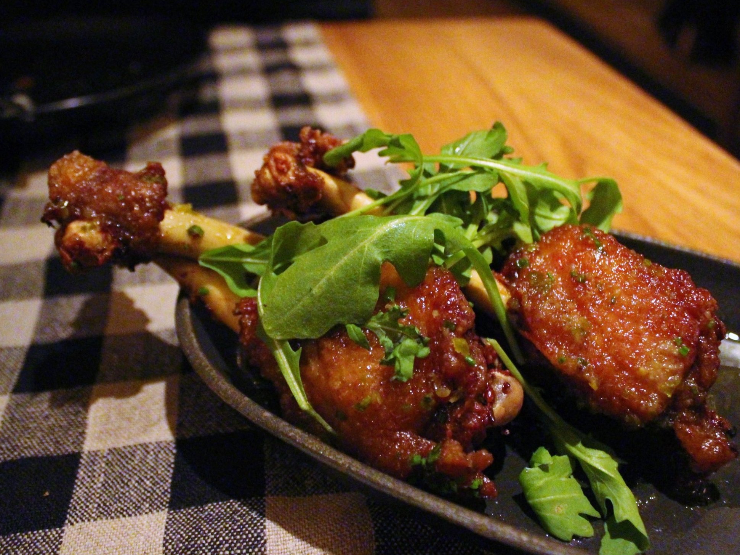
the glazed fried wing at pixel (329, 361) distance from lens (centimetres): 13.8
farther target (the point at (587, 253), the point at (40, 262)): point at (40, 262)
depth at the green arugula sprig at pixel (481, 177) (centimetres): 16.7
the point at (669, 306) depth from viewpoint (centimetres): 14.2
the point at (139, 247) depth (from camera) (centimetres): 16.0
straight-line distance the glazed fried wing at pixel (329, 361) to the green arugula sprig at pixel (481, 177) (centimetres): 6.2
